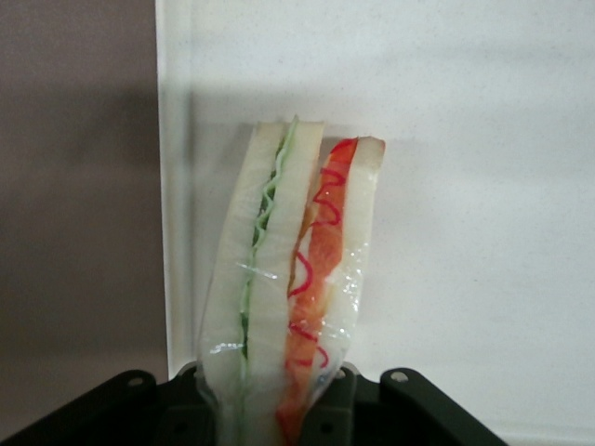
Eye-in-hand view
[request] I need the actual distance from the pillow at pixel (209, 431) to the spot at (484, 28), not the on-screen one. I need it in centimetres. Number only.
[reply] Not found
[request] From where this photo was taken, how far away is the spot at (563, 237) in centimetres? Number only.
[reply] 18.8
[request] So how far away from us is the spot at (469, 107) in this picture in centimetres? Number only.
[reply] 16.2
